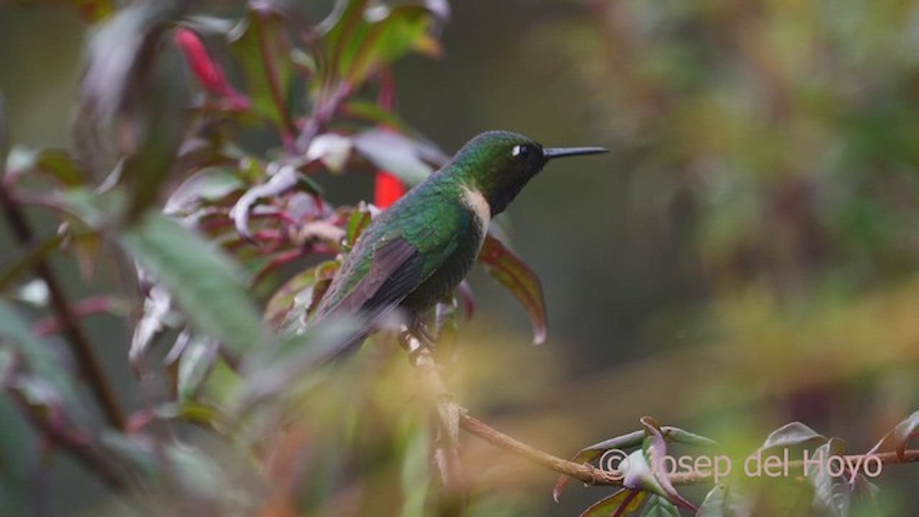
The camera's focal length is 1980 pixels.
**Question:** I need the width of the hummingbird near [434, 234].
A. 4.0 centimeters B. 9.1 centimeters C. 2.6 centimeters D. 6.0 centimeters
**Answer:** C. 2.6 centimeters

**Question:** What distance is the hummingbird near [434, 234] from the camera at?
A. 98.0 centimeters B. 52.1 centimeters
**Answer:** B. 52.1 centimeters

